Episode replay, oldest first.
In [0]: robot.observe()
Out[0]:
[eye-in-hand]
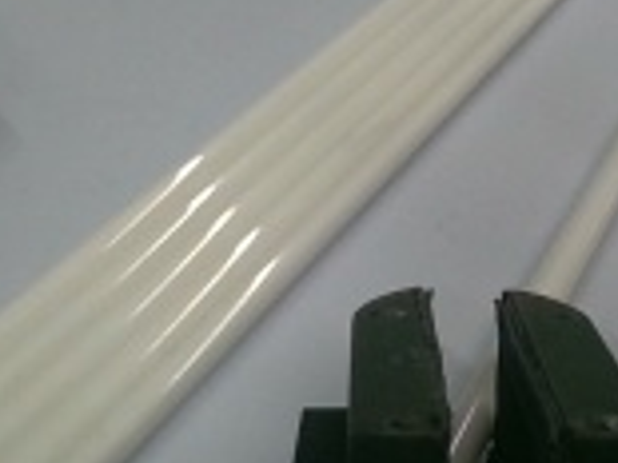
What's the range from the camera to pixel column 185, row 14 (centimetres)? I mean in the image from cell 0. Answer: 16.7
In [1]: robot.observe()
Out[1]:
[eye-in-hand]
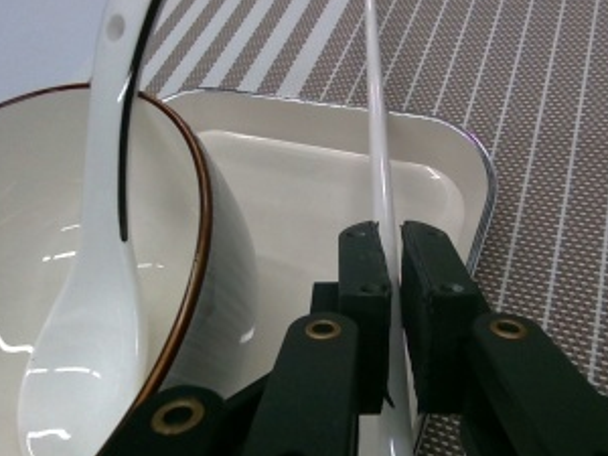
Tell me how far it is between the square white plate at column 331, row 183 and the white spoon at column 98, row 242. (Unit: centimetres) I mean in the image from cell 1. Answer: 8.0
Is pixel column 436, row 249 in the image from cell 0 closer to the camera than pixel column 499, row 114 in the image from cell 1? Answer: yes
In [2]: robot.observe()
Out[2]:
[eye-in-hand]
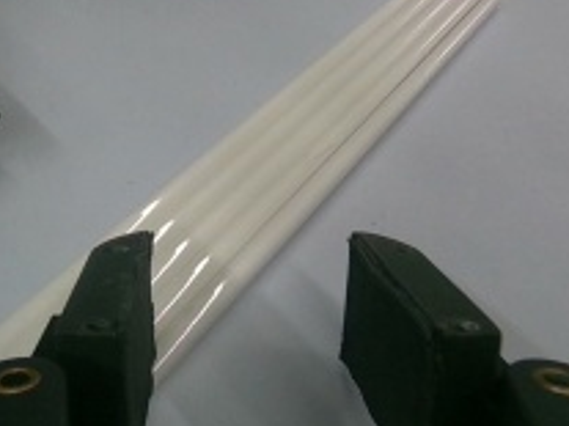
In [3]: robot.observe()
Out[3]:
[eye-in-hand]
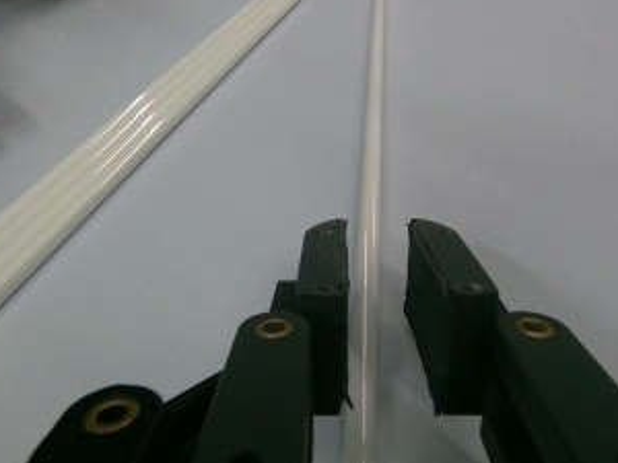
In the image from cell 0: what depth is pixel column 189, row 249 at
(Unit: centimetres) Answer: 13.1
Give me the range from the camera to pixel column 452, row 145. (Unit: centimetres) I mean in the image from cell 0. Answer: 13.8
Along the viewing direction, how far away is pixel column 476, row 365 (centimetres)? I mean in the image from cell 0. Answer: 9.7
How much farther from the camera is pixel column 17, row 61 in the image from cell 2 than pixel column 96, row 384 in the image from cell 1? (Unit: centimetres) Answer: 3.2
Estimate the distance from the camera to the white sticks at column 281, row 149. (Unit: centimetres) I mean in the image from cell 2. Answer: 13.4
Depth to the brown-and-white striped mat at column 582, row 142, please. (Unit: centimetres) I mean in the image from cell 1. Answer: 14.0
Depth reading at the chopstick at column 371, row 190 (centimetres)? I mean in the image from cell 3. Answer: 13.4
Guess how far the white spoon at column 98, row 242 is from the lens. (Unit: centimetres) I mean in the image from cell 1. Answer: 11.9
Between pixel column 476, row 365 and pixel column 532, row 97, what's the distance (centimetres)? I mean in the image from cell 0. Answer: 6.0
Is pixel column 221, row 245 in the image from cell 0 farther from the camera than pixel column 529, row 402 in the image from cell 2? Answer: yes
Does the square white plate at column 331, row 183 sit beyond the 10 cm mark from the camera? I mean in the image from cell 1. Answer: yes
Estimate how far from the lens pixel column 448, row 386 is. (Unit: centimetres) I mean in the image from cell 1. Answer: 7.5
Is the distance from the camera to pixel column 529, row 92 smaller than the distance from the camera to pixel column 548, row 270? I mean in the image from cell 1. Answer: no
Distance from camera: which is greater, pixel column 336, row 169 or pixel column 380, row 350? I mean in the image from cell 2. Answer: pixel column 336, row 169
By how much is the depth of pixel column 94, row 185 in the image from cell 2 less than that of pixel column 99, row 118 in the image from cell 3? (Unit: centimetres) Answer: 4.2
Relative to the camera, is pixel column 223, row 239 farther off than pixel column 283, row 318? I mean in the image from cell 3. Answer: yes
